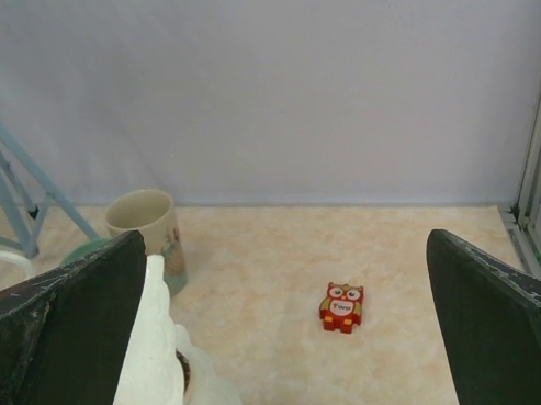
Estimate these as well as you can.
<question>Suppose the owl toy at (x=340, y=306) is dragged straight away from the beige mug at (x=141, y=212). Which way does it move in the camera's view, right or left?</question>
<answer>right</answer>
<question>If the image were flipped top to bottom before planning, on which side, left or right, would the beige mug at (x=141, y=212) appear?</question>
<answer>left</answer>
